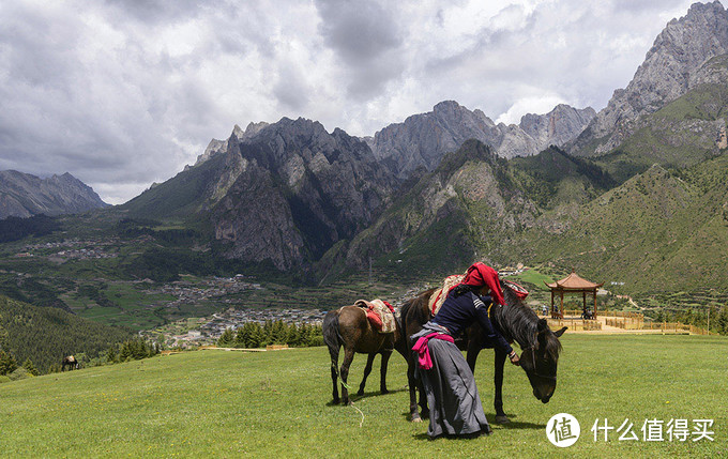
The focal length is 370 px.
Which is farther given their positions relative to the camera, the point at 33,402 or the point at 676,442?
the point at 33,402

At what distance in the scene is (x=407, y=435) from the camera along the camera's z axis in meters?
9.20

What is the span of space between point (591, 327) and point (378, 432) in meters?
43.9

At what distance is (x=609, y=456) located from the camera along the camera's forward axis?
277 inches

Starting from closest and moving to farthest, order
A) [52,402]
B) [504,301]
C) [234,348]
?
1. [504,301]
2. [52,402]
3. [234,348]

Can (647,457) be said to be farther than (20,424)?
No

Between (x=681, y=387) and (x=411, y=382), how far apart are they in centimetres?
976

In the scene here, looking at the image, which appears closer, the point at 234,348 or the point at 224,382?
the point at 224,382

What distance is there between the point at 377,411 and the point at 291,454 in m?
4.32

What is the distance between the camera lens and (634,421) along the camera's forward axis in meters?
9.13

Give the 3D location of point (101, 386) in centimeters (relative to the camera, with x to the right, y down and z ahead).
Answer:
(-1779, 1065, 2500)

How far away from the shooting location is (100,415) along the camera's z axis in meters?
14.3

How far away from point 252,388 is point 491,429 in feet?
42.4

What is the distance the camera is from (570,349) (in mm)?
26359

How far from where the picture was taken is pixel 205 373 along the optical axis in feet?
87.4

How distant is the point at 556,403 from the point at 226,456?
9654 millimetres

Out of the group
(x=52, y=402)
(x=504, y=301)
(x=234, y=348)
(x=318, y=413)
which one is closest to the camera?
(x=504, y=301)

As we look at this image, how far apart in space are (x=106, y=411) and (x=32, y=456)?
629 centimetres

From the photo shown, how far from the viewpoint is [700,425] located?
8.47 m

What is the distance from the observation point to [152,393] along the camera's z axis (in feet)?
63.3

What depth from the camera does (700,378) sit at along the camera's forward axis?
557 inches

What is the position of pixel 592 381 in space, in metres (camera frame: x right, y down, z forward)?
(9.19, 6.11, 14.84)

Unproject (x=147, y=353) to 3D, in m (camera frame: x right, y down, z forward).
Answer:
(-36.40, 20.85, 62.00)
